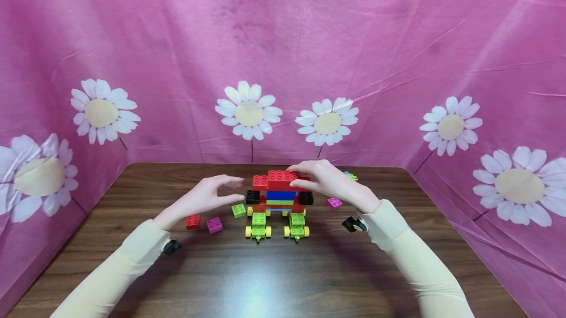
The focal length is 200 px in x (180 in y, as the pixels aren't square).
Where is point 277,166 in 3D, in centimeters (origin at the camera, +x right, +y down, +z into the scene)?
(-0.5, 2.9, 75.1)

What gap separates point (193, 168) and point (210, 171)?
62 millimetres

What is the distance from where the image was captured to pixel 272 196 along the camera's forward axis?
465 millimetres

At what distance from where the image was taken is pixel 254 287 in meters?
0.42

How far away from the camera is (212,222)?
507 millimetres

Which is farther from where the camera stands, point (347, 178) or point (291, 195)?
point (291, 195)

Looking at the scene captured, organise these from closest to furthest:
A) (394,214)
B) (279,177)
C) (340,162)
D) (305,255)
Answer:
(394,214) → (279,177) → (305,255) → (340,162)

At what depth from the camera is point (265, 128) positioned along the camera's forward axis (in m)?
0.60

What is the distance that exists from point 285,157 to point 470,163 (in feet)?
1.67

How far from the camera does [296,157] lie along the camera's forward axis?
0.69 metres

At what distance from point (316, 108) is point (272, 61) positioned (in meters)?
0.17

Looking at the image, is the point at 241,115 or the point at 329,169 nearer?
the point at 329,169

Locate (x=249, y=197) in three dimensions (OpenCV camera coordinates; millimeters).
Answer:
(-66, 98, 467)

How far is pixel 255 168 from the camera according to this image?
74.1cm

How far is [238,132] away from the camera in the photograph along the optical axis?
60.2 cm

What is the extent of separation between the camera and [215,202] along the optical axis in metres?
0.40

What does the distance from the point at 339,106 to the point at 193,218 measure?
0.50m

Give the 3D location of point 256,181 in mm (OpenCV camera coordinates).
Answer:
(-48, 53, 434)

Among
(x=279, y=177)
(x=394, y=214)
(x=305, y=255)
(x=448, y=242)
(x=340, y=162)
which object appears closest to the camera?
(x=394, y=214)

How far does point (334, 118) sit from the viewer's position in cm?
58.2

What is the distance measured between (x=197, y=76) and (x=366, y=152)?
585 mm

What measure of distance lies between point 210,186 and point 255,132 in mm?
258
